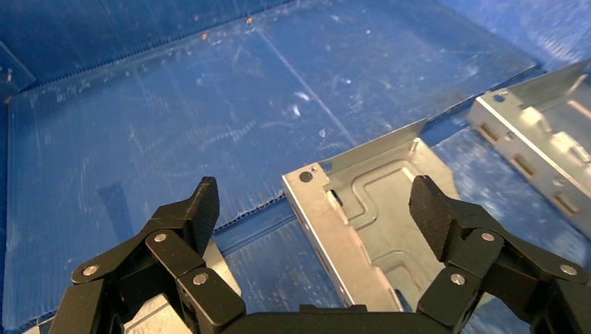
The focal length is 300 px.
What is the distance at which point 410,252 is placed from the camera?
19.4 centimetres

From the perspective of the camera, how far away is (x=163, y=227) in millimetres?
113

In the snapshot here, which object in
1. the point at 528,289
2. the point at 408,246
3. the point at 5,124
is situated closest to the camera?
the point at 528,289

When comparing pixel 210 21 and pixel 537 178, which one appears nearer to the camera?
pixel 537 178

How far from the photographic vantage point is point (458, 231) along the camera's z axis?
115 mm

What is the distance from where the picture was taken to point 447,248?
125mm

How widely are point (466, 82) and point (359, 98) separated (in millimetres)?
103

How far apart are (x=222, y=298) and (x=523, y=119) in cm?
24.4

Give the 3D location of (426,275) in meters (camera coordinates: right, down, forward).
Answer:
(0.080, 0.065, 0.186)

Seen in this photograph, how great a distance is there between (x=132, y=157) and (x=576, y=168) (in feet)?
1.050

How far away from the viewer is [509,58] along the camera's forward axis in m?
0.298

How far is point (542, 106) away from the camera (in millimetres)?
247

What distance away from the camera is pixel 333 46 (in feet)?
1.050

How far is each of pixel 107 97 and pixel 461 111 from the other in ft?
1.074

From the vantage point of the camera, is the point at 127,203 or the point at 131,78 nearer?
the point at 127,203

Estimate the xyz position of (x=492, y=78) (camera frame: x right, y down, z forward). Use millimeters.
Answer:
(184, -87, 283)

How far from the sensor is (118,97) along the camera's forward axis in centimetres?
29.1

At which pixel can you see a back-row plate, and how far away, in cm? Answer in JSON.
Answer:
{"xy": [369, 223], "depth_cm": 20.6}
